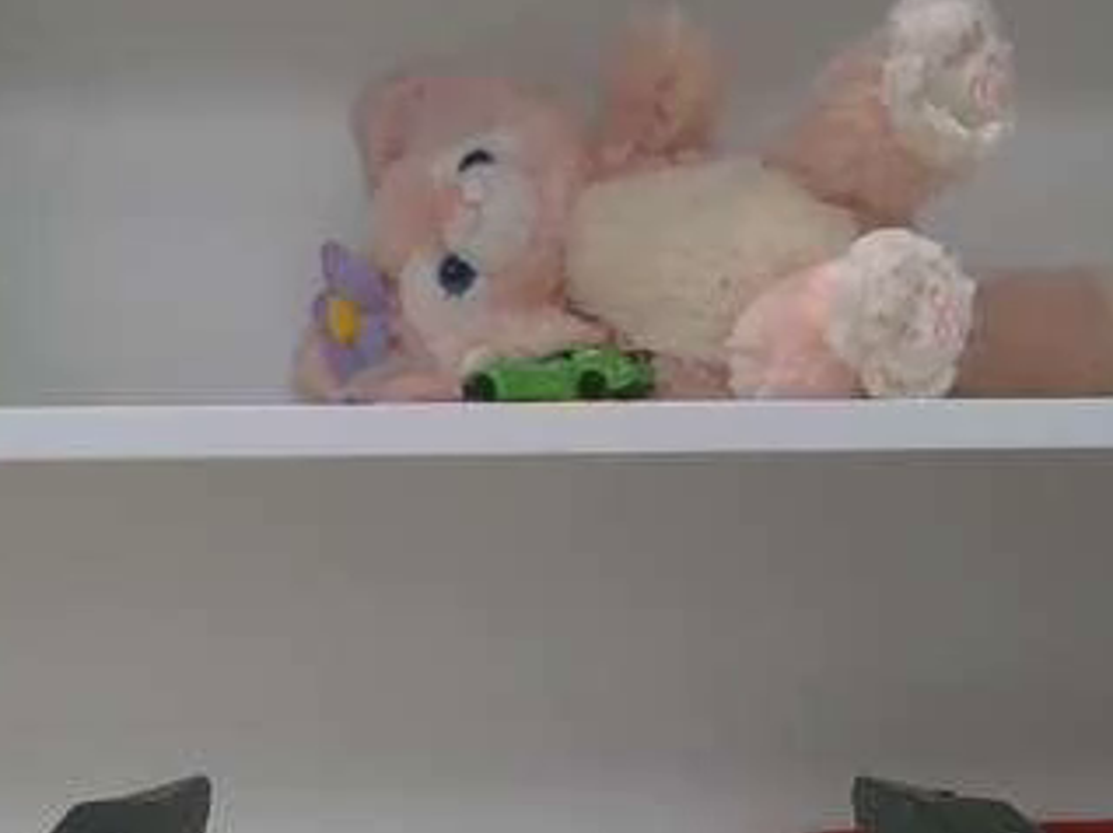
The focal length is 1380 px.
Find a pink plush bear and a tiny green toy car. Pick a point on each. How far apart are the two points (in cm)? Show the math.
Pink plush bear: at (687, 243), depth ~ 60.5 cm
Tiny green toy car: at (561, 372), depth ~ 55.7 cm
Offset in the image plane ~ 8.5 cm
Depth offset = 60.5 - 55.7 = 4.8 cm
Total distance = sqrt(offset in the image plane**2 + depth offset**2) = sqrt(8.5**2 + 4.8**2) = 9.8 cm
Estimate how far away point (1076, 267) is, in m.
0.70
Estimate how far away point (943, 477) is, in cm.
74.8
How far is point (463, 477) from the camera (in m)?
0.73
